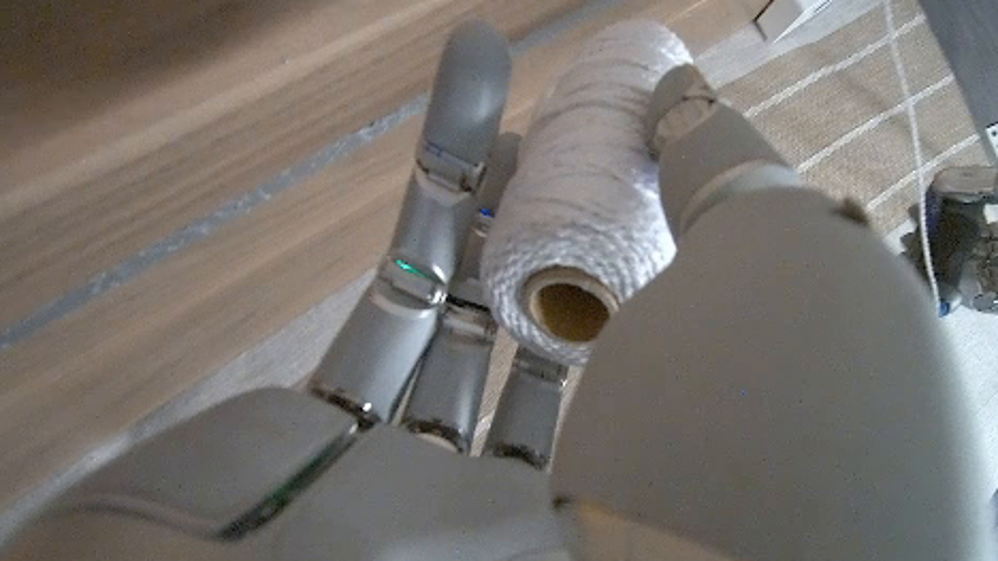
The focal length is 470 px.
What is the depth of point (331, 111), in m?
0.26
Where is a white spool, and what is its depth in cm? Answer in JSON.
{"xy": [574, 214], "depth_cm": 10.3}
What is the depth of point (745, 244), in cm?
6.6
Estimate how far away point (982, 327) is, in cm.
78.8
